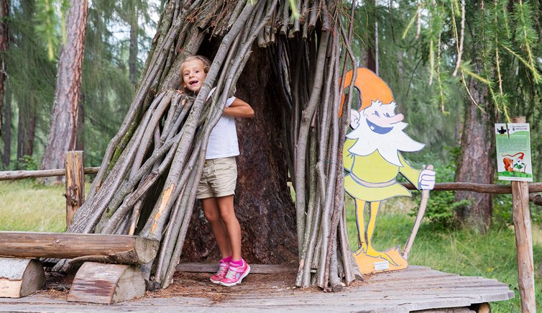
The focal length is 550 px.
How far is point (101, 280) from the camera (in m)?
2.791
